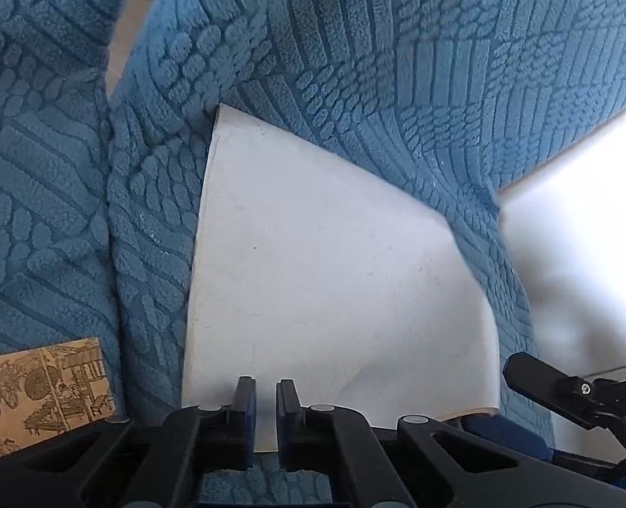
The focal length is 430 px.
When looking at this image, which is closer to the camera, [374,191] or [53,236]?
[53,236]

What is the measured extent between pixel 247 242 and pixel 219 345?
0.163ft

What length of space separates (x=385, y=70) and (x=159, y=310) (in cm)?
16.9

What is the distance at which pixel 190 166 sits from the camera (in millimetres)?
190

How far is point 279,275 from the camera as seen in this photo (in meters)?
0.196

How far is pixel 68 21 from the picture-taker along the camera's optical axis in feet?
0.455

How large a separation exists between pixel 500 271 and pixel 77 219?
34.4 centimetres

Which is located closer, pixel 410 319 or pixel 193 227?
pixel 193 227

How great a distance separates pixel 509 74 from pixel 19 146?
0.273 m

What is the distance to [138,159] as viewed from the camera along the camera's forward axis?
0.174 meters

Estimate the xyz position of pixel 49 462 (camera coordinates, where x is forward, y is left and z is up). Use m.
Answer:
(0.064, 0.051, -0.040)

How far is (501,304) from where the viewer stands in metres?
0.346

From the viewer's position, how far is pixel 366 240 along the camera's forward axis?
0.241 m

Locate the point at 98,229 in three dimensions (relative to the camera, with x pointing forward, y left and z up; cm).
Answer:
(15.1, 8.4, 1.1)

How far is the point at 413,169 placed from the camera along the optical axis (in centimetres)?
30.0

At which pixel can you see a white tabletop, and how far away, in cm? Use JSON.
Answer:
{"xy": [612, 201], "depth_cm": 39.2}

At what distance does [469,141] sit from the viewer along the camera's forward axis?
30.1 cm
